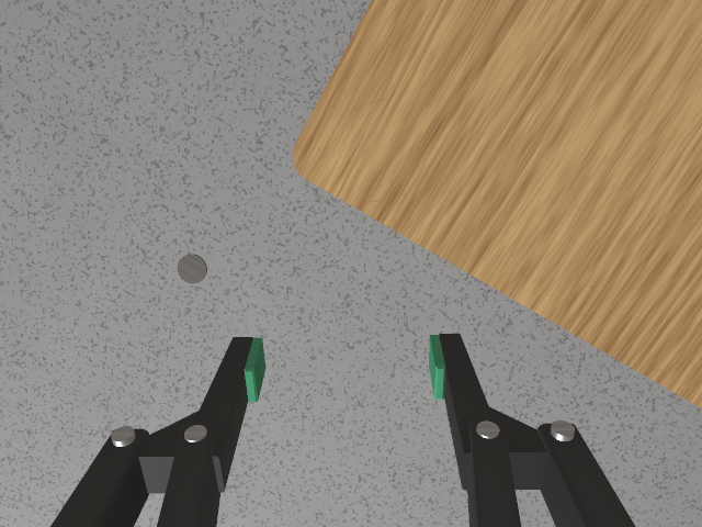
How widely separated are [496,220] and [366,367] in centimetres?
12.6

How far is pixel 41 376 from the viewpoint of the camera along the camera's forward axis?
409mm

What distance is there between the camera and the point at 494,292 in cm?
37.1

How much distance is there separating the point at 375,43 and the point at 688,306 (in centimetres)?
24.9

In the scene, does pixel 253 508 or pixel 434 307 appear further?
pixel 253 508

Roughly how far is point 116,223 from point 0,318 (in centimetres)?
11.1

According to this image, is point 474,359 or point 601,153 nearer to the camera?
point 601,153

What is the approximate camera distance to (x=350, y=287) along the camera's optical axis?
0.38 m

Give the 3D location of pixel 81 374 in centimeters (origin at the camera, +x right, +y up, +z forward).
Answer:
(-18.6, -7.7, 40.6)

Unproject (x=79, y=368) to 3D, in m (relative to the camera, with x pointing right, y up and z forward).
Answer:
(-0.187, -0.072, 0.405)

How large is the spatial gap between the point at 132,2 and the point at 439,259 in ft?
0.80

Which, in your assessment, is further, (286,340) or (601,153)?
(286,340)

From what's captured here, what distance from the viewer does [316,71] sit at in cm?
35.4

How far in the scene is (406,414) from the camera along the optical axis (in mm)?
392

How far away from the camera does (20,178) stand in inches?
15.06

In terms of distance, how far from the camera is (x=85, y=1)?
0.36 m

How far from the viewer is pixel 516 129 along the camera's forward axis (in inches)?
13.77
